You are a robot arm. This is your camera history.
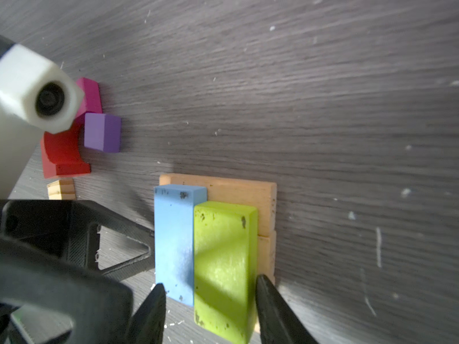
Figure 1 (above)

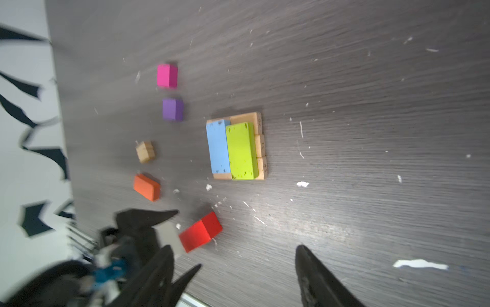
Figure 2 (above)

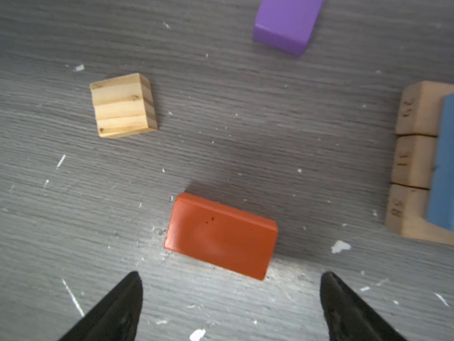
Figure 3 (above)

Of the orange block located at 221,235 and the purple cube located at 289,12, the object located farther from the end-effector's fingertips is the purple cube.
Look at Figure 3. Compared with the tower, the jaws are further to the left in the image.
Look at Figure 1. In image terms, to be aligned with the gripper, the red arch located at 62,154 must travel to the right.
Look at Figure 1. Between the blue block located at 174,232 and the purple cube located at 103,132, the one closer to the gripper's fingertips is the blue block.
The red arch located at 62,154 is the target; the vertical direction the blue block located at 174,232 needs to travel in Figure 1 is up.
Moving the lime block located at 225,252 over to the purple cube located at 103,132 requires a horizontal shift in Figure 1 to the left.
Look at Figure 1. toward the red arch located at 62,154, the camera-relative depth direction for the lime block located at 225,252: farther
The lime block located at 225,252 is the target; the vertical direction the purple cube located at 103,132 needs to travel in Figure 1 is down.
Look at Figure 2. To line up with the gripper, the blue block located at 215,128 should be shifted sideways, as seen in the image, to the right.
